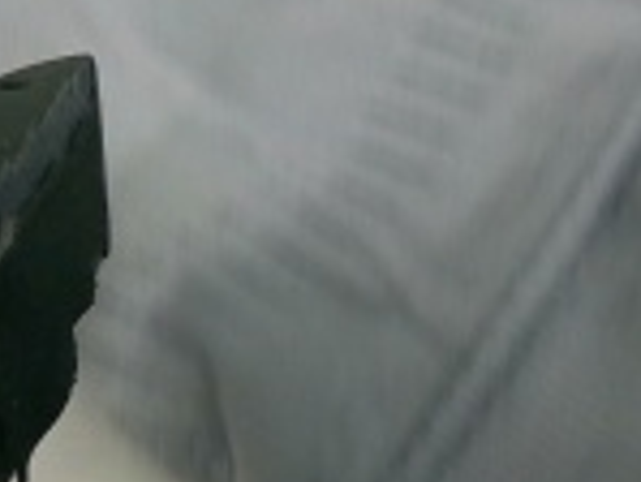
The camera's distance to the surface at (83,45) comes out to 6.6 inches.
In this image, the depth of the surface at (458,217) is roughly 4.6 inches.
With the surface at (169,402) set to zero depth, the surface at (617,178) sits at -0.8 inches.
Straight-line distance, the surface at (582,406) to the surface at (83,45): 4.2 inches.
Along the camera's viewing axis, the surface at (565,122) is 4.6 inches out.
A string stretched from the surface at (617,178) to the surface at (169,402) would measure 2.6 inches.
